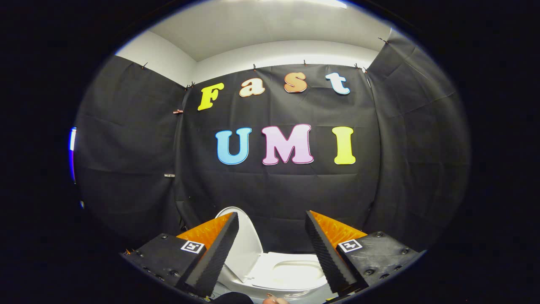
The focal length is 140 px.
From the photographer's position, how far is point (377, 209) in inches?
31.14

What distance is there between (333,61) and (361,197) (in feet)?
5.518

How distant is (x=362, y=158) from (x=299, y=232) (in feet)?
2.575

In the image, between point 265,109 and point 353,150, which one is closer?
point 353,150

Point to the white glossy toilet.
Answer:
(291, 274)

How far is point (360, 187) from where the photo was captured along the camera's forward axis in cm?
84.9

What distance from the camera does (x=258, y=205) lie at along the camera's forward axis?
970 millimetres

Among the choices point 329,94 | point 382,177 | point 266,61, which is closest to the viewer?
point 382,177

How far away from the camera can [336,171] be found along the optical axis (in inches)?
34.85

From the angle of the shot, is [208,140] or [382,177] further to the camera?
[208,140]

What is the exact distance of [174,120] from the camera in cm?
121.8

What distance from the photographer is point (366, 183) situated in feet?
2.772

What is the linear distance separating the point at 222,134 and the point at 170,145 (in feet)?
2.170

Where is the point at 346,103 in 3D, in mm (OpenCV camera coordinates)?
(616, -528, 982)

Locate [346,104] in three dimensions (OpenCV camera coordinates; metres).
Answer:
(0.609, -0.517, 0.981)

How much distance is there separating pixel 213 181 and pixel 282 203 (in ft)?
1.981

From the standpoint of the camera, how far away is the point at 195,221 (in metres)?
1.070

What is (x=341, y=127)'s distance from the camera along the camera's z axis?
3.079ft
